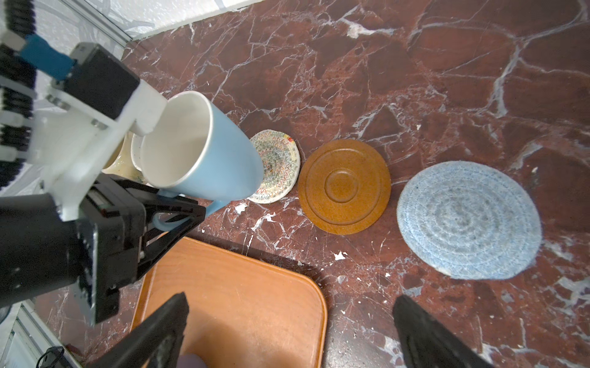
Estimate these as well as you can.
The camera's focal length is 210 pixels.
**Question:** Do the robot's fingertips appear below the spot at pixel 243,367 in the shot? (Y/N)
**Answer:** N.

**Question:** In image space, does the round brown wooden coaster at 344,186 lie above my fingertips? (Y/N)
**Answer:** Y.

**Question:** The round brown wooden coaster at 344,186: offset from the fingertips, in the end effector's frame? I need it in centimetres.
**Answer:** Right: 7.2 centimetres, down: 2.7 centimetres, forward: 16.1 centimetres.

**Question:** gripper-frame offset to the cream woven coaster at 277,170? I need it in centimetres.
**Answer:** Left: 1.0 centimetres, down: 2.8 centimetres, forward: 21.1 centimetres.

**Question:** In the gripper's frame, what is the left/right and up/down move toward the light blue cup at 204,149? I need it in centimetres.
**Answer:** Left: 6.0 centimetres, up: 3.9 centimetres.

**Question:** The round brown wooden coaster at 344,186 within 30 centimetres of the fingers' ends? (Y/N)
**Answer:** Y.

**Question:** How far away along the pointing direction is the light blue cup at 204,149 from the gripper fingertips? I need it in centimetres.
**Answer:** 9.0 centimetres.

